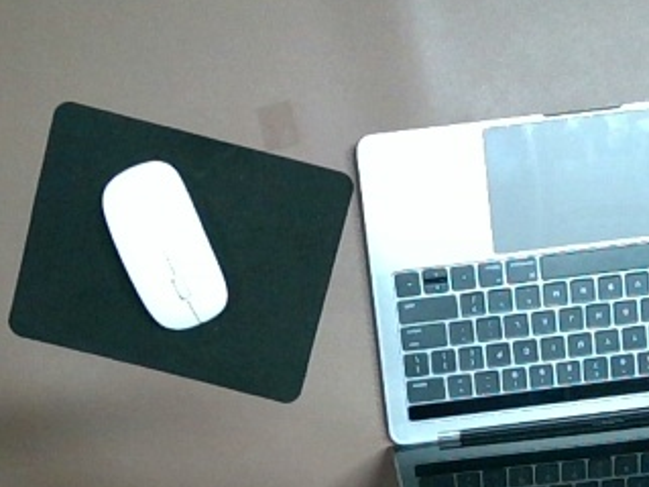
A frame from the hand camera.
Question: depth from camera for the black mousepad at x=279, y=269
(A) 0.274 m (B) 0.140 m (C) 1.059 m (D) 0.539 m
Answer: D

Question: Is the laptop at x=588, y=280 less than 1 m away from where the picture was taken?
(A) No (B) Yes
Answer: B

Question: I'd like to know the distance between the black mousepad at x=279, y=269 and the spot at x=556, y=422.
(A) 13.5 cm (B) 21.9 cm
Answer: B

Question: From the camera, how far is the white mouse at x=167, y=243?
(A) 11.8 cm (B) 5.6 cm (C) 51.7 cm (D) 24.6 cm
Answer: C

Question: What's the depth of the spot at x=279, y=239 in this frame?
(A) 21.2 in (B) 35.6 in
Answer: A

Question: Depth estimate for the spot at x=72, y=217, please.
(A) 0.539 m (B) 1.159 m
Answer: A

